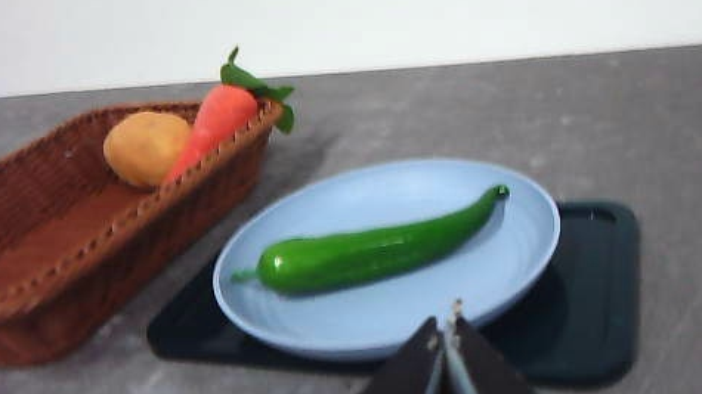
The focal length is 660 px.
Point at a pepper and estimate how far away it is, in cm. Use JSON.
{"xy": [296, 266], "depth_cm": 36.4}
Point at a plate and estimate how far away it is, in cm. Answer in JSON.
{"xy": [362, 322], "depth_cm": 35.7}
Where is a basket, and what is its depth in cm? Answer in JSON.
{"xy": [110, 244], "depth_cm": 35.8}
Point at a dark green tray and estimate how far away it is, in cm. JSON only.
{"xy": [569, 334], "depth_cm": 32.8}
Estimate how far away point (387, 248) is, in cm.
37.6
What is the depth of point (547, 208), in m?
0.39
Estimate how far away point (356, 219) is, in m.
0.44
